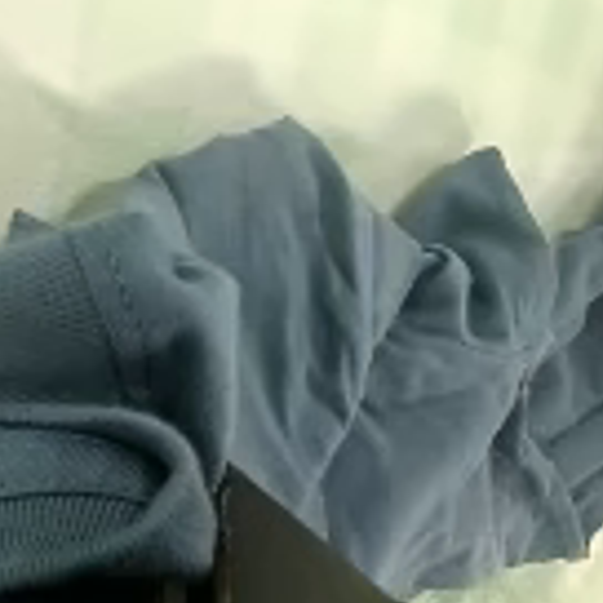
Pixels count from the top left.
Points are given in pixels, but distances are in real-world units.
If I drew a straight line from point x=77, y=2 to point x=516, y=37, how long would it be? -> Roughly 220 mm.
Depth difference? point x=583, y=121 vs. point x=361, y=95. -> About 156 mm further away.
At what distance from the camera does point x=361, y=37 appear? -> Depth: 310 mm.
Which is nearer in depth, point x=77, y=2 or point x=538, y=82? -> Point x=77, y=2 is closer to the camera.
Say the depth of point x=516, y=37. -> Its depth is about 396 mm.
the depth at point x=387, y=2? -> Depth: 316 mm.
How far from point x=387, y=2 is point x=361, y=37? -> ~15 mm
